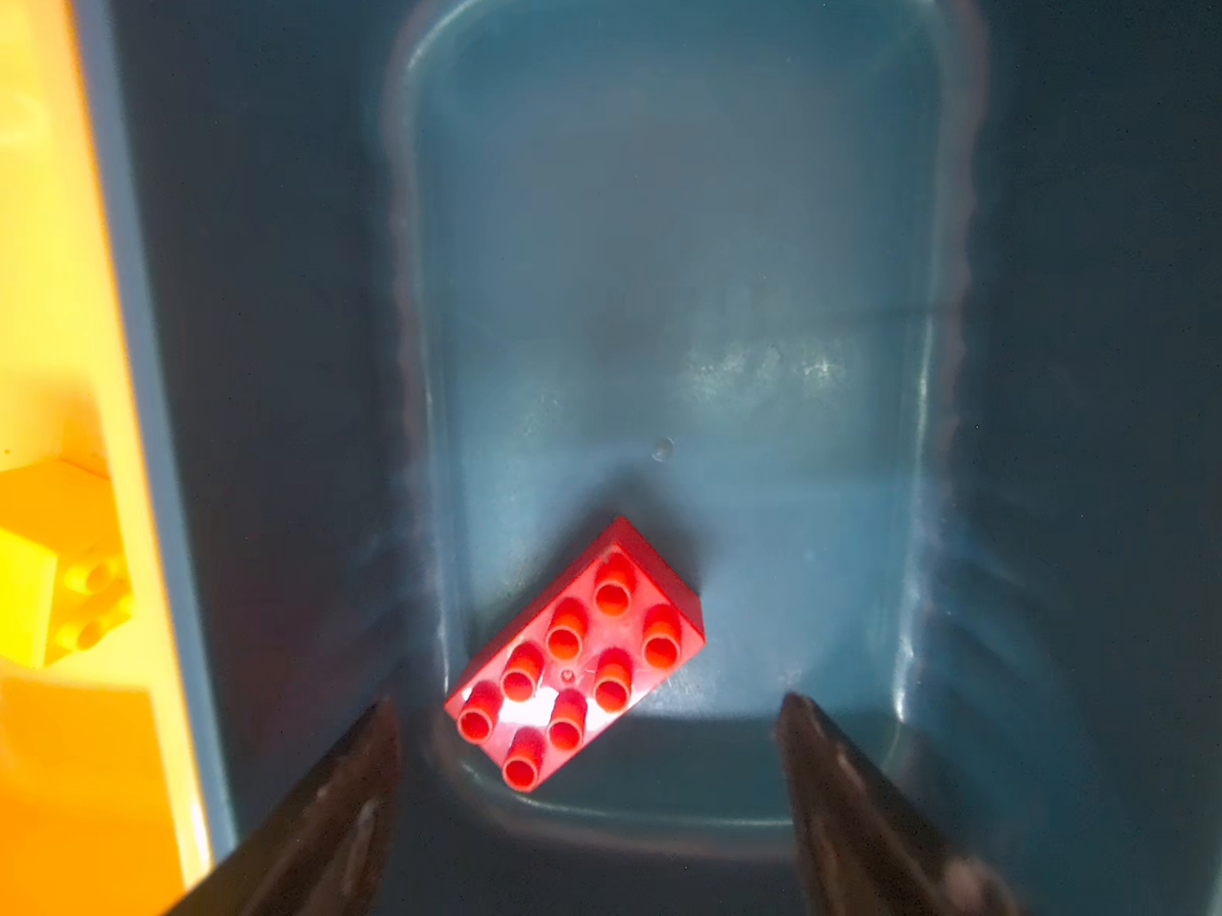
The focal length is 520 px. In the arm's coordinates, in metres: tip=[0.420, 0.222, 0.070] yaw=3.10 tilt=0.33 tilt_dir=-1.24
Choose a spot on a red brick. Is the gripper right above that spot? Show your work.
Red brick: pixel (574, 656)
Where the gripper would land: (598, 635)
Offset right in the image ~ -0.005 m
Offset up in the image ~ -0.002 m
Image right, in the arm's axes = (cos(yaw), sin(yaw)) = (cos(3.10), sin(3.10)) = (-0.999, 0.042)
Image up, in the arm's axes = (-sin(yaw), cos(yaw)) = (-0.042, -0.999)
Move = offset right * image right + offset up * image up = -0.005 * (-0.999, 0.042) + (-0.002) * (-0.042, -0.999) = (0.005, 0.002) m
New position = tip + move = (0.420, 0.222) + (0.005, 0.002) = (0.425, 0.224) m
Distance to move = sqrt(0.005**2 + 0.002**2) = 0.005 m
Lined up (within 0.02 m)? 0.005 < 0.02, so yes
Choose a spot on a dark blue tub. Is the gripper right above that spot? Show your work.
Dark blue tub: pixel (682, 271)
Where the gripper would land: (598, 635)
Offset right in the image ~ 0.019 m
Offset up in the image ~ 0.082 m
Image right, in the arm's axes = (cos(yaw), sin(yaw)) = (cos(3.10), sin(3.10)) = (-0.999, 0.042)
Image up, in the arm's axes = (-sin(yaw), cos(yaw)) = (-0.042, -0.999)
Move = offset right * image right + offset up * image up = 0.019 * (-0.999, 0.042) + 0.082 * (-0.042, -0.999) = (-0.022, -0.081) m
New position = tip + move = (0.420, 0.222) + (-0.022, -0.081) = (0.398, 0.141) m
Distance to move = sqrt((-0.022)**2 + (-0.081)**2) = 0.084 m
Lined up (within 0.02 m)? 0.084 >= 0.02, so no
